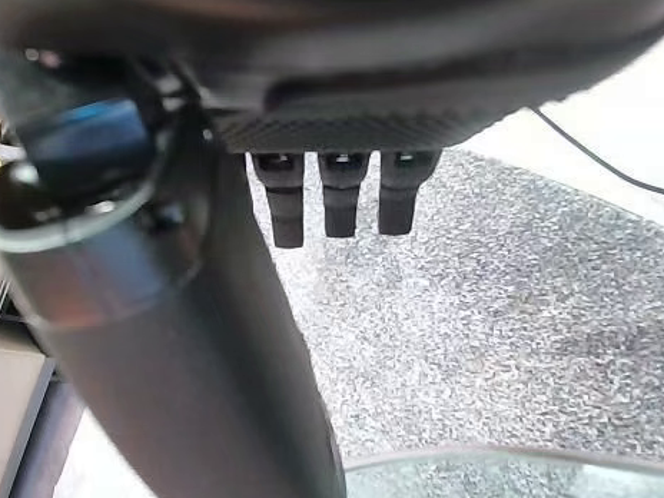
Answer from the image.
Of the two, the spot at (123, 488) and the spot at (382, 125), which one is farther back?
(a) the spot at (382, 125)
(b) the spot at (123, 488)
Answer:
b
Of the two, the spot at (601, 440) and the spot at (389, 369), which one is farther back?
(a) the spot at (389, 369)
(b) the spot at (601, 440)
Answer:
a
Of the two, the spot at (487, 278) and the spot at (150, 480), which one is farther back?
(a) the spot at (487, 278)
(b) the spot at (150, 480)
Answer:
a
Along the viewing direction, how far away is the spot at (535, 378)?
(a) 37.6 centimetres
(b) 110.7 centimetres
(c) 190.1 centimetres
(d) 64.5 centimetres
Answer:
a
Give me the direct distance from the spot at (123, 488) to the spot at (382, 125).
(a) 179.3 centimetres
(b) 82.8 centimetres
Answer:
b
